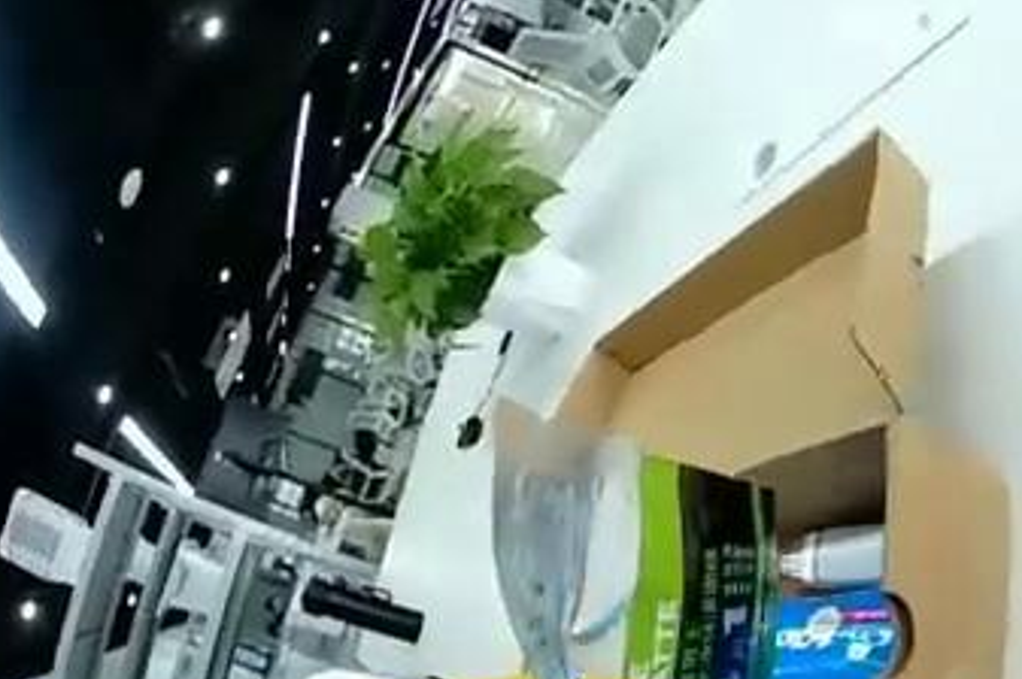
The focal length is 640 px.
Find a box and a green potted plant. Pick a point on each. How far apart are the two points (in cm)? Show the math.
Box: pixel (771, 365), depth ≈ 31.5 cm
Green potted plant: pixel (462, 219), depth ≈ 84.0 cm
Offset in the image plane ≈ 31.2 cm
Depth offset = 84.0 − 31.5 = 52.5 cm
Straight-line distance = √(offset in the image plane² + depth offset²) = √(31.2² + 52.5²) = 61.1 cm
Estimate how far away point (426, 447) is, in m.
1.804
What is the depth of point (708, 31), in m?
0.854
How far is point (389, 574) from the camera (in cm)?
159.6
